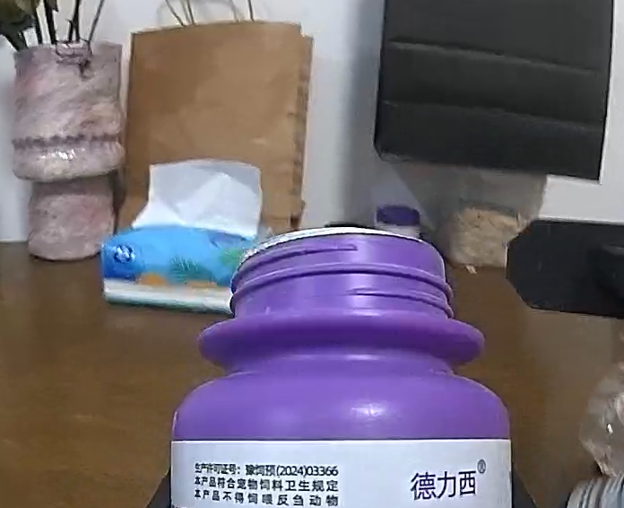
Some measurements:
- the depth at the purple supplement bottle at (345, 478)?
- 2.7 inches.
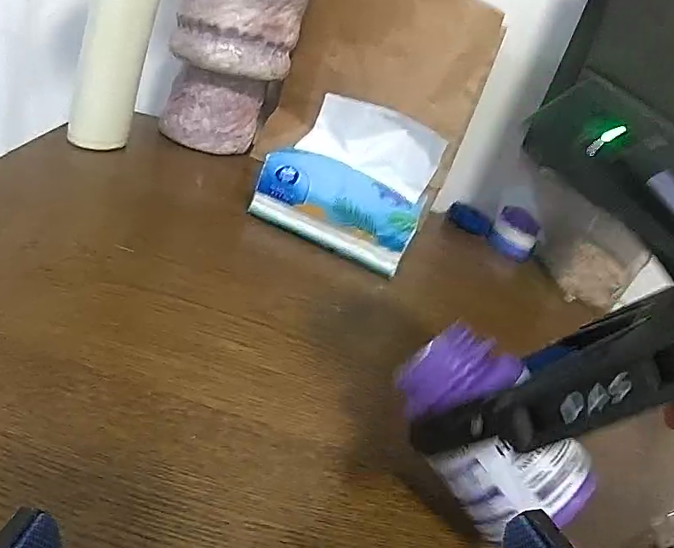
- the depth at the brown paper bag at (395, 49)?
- 20.3 inches.
